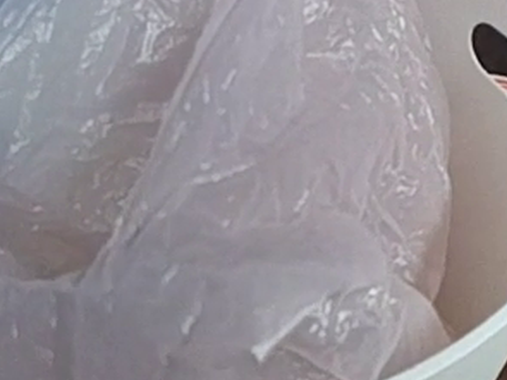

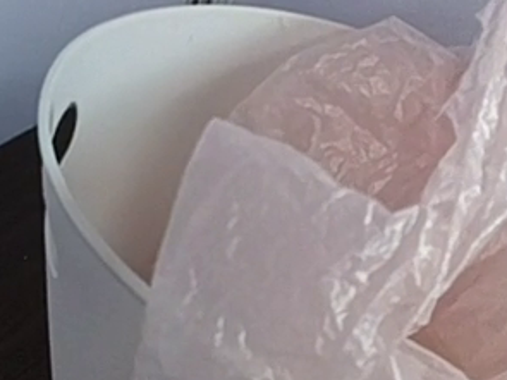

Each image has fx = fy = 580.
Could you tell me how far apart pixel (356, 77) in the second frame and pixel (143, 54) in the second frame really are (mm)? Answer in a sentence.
They're about 94 millimetres apart.
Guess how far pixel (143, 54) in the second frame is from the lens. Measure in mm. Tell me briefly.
Approximately 240 millimetres.
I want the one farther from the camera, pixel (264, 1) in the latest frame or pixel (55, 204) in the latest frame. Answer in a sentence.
The farther one is pixel (264, 1) in the latest frame.
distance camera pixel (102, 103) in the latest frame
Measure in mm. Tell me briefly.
Somewhere near 229 millimetres.
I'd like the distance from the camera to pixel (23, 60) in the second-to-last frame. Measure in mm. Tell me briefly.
Around 208 millimetres.
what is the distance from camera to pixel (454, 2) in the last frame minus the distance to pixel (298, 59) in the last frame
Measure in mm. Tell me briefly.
461 millimetres behind.
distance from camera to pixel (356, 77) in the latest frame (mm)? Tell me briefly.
Roughly 254 millimetres from the viewpoint.
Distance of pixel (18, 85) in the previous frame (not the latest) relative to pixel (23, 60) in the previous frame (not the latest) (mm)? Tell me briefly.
Roughly 10 millimetres.
